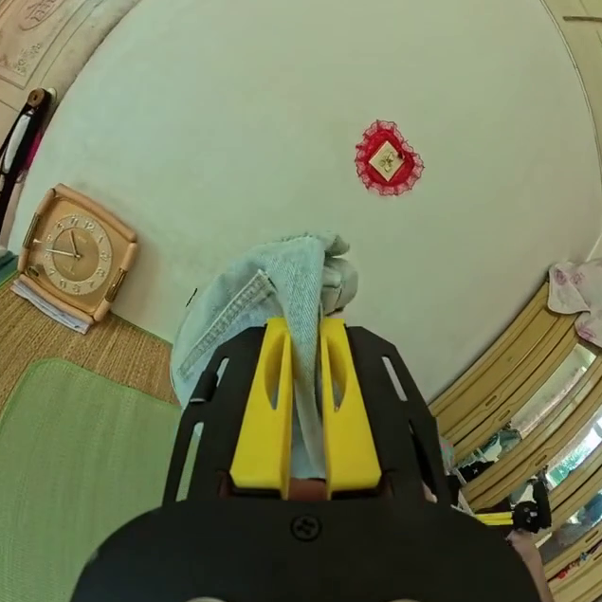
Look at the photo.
[INFO] farther one between the spot at pixel [100, 428] and the spot at pixel [396, 256]: the spot at pixel [396, 256]
[INFO] the spot at pixel [124, 518] distance from lens: 40.4 centimeters
[INFO] how much farther the spot at pixel [399, 186] is than the spot at pixel [267, 560]: 99.2 centimeters
[INFO] distance camera to the spot at pixel [293, 210]: 97.4 centimeters
[INFO] true distance the spot at pixel [267, 560] to the spot at pixel [443, 231]: 139.2 centimeters
[INFO] spatial distance the spot at pixel [399, 186] to the spot at pixel [396, 256]: 31.5 centimeters
[INFO] distance from camera to the spot at pixel [443, 231]: 117.4 centimeters
